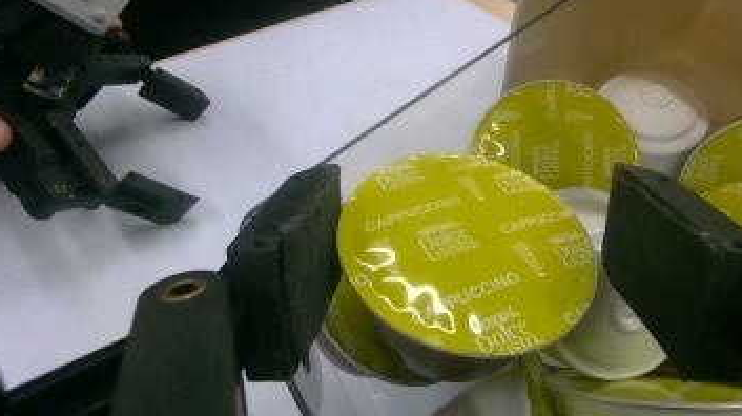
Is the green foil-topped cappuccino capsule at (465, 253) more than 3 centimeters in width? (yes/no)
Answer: yes
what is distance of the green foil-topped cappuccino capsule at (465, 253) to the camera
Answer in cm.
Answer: 8.4 centimeters
